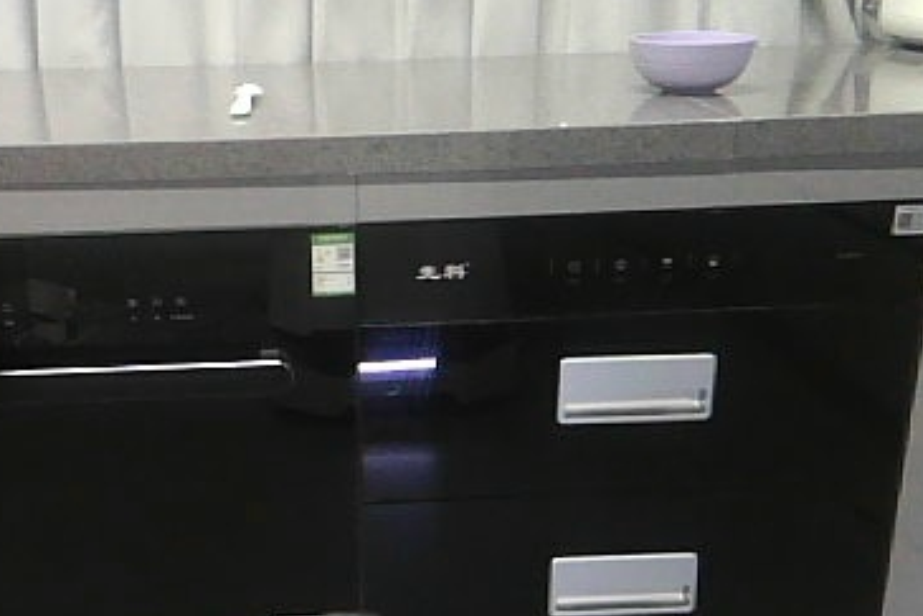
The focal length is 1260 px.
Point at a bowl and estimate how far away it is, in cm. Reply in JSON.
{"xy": [685, 62], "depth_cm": 134.3}
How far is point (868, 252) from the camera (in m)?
1.292
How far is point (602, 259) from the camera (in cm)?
128.5
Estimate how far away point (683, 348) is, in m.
1.323
